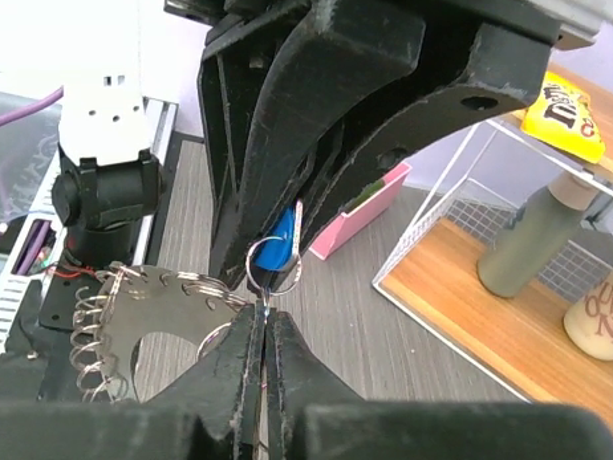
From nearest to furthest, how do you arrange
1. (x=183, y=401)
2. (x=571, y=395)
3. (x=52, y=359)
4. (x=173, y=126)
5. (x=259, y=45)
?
(x=183, y=401)
(x=259, y=45)
(x=52, y=359)
(x=571, y=395)
(x=173, y=126)

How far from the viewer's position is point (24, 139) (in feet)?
2.019

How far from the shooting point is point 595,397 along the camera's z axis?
1.922ft

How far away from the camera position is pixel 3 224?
1.687 ft

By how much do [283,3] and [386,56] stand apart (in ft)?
0.085

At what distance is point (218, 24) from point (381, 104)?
0.219ft

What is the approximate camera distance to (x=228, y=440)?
0.042m

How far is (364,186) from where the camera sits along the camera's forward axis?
15.4cm

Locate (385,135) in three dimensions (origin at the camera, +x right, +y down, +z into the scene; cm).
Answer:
(2.0, -2.4, 13.4)

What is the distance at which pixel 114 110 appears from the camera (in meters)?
0.391

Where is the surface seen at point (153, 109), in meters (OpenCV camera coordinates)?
(-0.219, -0.172, 0.739)

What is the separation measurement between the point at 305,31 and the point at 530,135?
16.03 inches

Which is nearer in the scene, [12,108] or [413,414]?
[413,414]

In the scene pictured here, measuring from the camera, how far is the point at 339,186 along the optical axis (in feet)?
0.498

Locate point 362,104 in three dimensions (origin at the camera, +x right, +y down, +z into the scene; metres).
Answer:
(0.014, -0.032, 0.135)

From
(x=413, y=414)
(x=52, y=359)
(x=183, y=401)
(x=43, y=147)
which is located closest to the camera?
(x=413, y=414)

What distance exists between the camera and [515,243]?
0.618m

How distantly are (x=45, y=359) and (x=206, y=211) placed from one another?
261 mm

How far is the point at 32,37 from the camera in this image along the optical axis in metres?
0.668

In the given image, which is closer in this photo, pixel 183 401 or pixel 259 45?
pixel 183 401

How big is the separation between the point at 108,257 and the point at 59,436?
0.495m

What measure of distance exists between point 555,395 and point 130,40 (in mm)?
545

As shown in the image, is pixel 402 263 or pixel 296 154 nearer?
pixel 296 154
